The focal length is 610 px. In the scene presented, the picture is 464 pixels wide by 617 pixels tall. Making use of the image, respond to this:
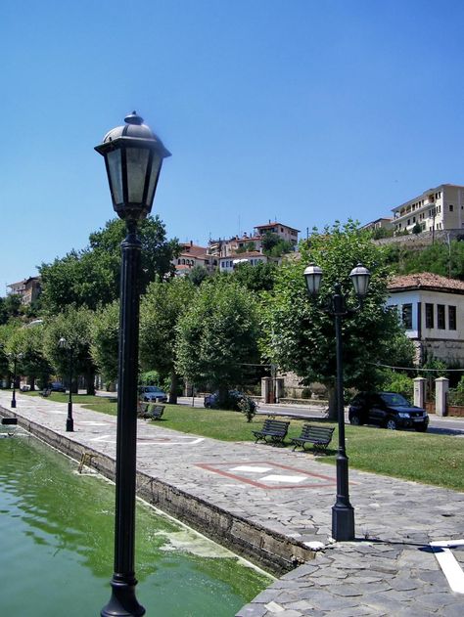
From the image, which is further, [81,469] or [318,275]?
[81,469]

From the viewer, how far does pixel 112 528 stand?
11055mm

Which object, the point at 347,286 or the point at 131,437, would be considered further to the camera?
the point at 347,286

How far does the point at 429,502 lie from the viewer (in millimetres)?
10352

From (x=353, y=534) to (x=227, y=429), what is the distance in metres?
16.1

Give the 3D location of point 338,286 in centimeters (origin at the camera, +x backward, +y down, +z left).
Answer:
(-925, -34, -161)

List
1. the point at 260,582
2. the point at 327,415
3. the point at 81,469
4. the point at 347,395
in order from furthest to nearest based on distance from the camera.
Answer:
the point at 347,395
the point at 327,415
the point at 81,469
the point at 260,582

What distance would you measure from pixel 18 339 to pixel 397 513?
213ft

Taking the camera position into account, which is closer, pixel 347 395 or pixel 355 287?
pixel 355 287

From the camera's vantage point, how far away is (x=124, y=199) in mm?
4195

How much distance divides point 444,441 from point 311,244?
41.4 ft

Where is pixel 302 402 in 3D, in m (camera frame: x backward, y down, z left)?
(-46.72, 7.22, -5.45)

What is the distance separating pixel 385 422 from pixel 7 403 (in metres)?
30.9

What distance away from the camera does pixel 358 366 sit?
2642 cm

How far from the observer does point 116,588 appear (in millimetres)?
3826

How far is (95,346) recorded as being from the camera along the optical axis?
156 ft

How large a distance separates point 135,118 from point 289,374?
49765 mm

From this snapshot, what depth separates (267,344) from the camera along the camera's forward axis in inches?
1155

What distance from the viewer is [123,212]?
425 centimetres

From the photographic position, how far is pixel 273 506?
9914 mm

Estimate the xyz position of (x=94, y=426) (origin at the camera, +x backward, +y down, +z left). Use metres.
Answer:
(-26.08, 5.08, 5.90)

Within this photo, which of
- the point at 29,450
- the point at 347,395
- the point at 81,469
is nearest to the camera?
the point at 81,469

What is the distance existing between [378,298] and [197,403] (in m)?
27.1
